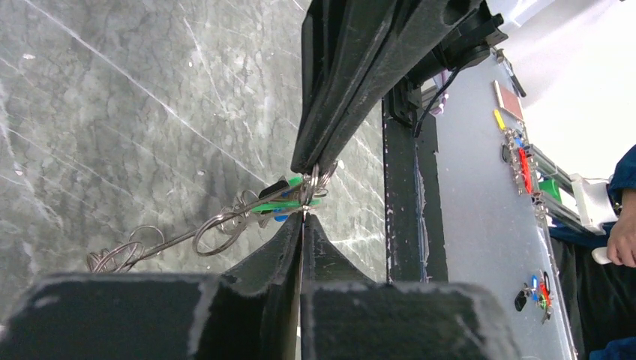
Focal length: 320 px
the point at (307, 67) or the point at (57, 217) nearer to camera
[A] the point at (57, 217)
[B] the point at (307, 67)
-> B
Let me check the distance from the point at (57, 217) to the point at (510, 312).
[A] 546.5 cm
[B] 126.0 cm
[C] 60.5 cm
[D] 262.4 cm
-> C
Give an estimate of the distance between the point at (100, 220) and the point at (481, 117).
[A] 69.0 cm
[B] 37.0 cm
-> A
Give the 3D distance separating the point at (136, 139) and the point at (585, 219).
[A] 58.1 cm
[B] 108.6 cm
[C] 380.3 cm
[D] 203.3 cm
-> B
